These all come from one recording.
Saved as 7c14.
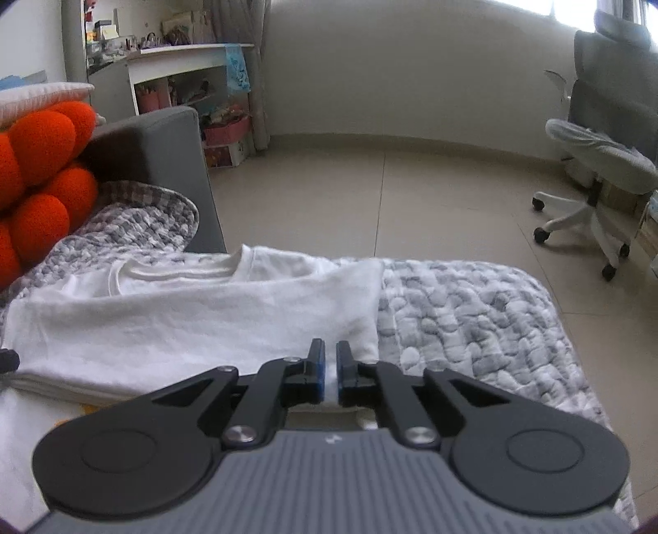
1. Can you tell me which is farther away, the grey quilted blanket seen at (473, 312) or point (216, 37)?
point (216, 37)
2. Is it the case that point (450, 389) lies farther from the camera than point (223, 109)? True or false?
false
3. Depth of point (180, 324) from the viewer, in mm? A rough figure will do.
201 mm
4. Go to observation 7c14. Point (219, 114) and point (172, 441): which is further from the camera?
point (219, 114)
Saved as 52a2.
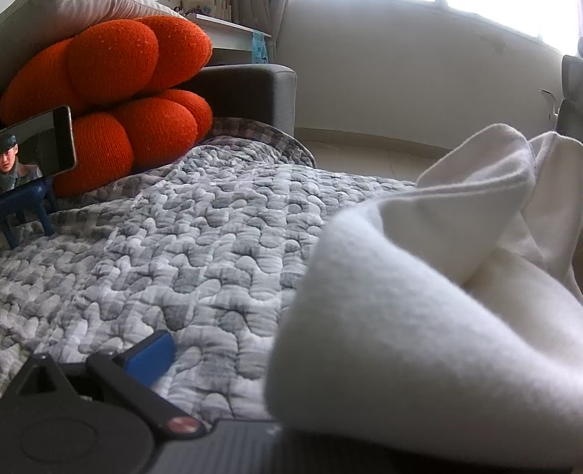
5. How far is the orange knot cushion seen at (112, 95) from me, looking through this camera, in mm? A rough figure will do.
327 mm
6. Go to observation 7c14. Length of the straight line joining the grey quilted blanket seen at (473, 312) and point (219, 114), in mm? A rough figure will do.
1776 mm
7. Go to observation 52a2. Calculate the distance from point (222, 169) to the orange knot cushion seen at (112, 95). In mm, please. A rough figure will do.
186 mm
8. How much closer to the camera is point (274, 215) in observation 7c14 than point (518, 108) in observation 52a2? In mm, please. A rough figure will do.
363 mm
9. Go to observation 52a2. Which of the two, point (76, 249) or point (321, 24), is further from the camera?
point (321, 24)
